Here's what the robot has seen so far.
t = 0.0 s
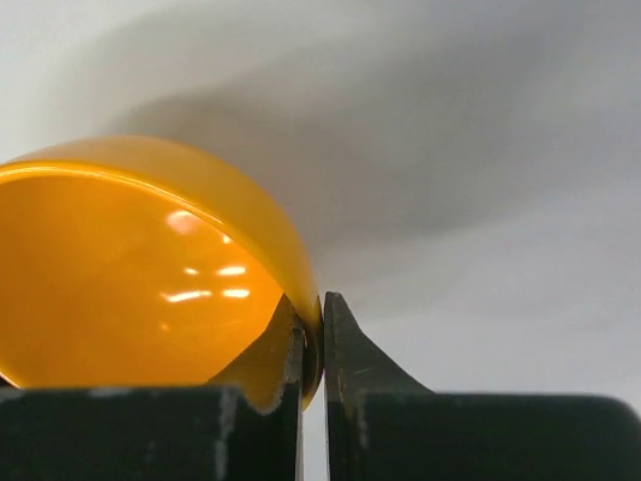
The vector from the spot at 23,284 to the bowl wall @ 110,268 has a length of 0.028 m.
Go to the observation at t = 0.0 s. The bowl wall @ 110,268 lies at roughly 0.169 m from the camera.
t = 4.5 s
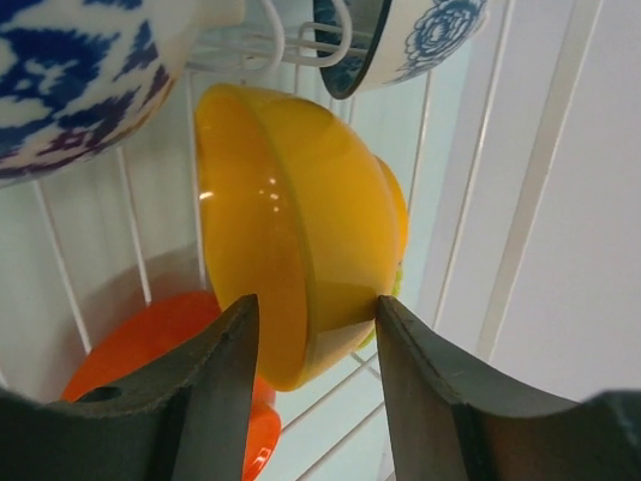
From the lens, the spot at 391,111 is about 0.316 m away.
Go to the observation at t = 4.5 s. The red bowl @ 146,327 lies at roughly 0.200 m from the camera.
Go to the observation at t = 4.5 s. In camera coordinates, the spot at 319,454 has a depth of 0.455 m.
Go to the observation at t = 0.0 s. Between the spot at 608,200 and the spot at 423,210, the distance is 0.065 m.
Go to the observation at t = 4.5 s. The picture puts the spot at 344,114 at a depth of 0.278 m.
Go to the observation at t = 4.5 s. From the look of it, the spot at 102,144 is 0.084 m from the camera.
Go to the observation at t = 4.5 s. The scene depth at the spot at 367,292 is 0.142 m.
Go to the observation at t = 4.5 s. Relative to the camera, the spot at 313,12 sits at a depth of 0.220 m.
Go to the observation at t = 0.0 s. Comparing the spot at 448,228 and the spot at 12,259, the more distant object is the spot at 448,228.
